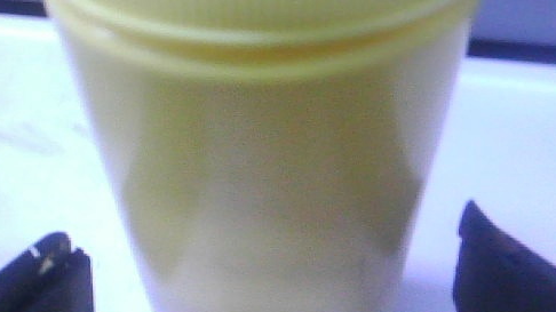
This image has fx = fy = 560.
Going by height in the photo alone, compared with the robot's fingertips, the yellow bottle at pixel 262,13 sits higher.
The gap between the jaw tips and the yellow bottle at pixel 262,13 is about 6.1 centimeters.
